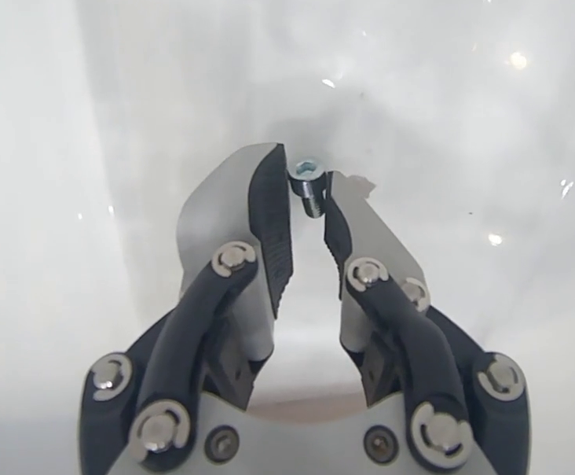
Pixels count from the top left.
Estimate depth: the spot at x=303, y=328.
Around 18 centimetres.
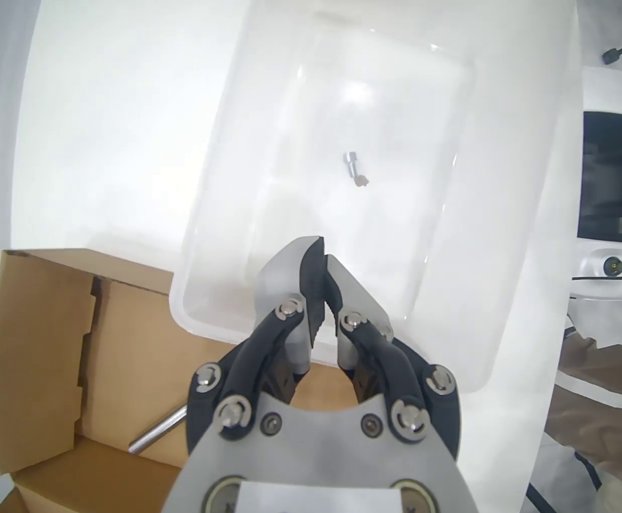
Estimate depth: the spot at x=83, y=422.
Around 22 centimetres.
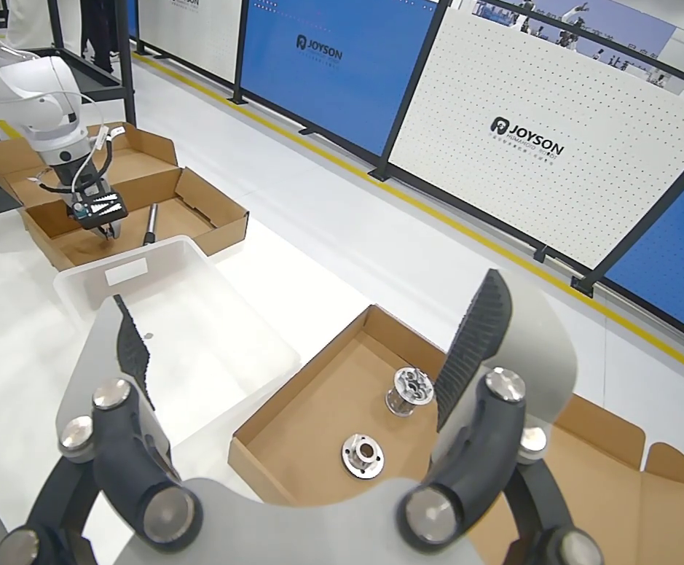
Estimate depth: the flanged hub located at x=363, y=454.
Around 47 centimetres.
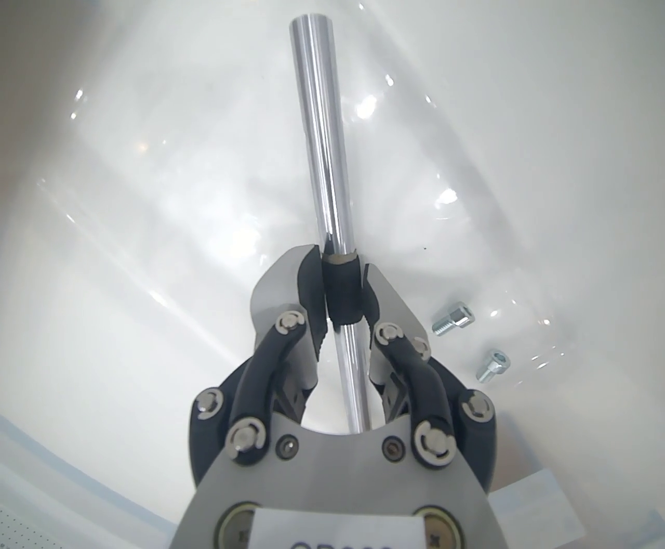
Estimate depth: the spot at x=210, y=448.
Around 6 centimetres.
